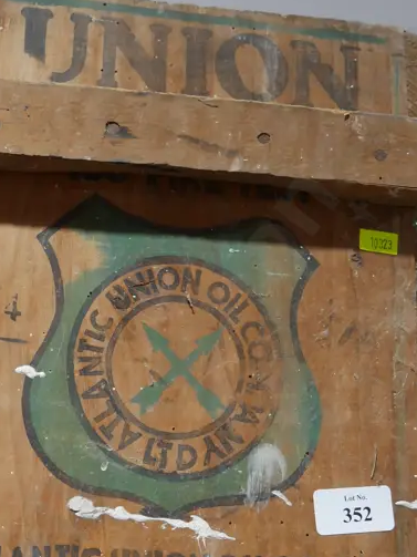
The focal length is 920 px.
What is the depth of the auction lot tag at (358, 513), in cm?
43.0
